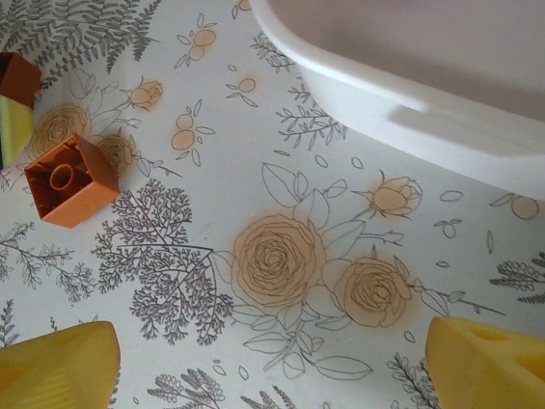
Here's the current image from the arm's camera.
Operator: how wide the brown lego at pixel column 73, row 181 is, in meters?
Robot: about 0.038 meters
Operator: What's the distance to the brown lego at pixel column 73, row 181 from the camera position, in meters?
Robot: about 0.173 meters
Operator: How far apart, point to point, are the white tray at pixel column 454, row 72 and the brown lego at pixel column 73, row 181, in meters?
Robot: about 0.177 meters
